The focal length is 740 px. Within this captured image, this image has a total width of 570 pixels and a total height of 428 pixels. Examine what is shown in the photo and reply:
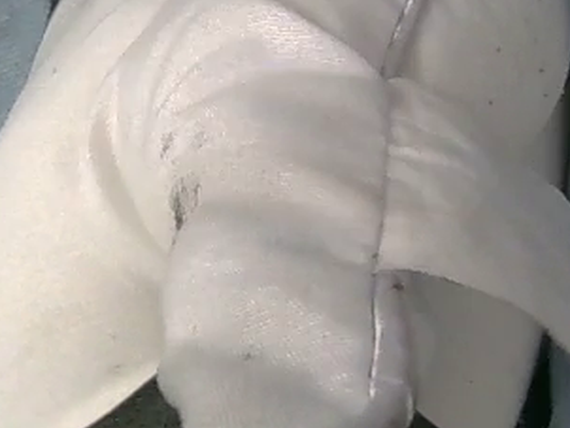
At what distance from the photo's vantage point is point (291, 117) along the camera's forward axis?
120 mm

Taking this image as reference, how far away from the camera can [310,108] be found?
0.121 metres

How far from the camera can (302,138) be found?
118 millimetres

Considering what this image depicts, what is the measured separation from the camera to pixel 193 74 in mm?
137
